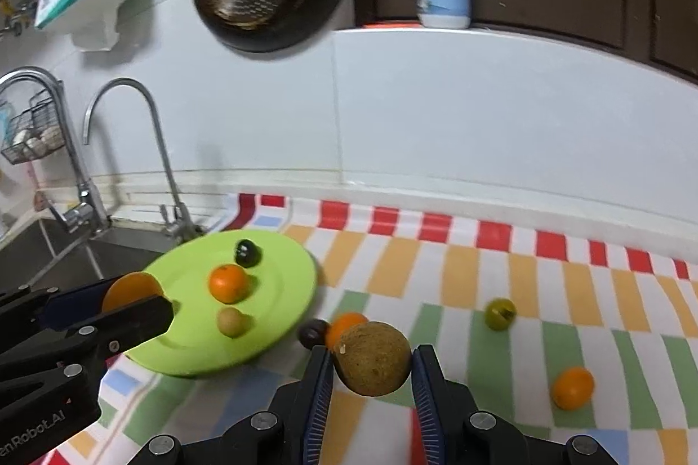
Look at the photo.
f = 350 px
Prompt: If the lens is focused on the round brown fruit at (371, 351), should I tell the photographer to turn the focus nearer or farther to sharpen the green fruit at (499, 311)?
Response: farther

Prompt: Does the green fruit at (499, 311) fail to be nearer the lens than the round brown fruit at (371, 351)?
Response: yes

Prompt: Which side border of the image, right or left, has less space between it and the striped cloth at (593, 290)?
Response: right

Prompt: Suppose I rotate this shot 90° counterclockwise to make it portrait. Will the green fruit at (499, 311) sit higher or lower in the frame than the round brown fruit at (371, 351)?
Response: higher

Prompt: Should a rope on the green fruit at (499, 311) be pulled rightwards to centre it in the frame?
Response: no

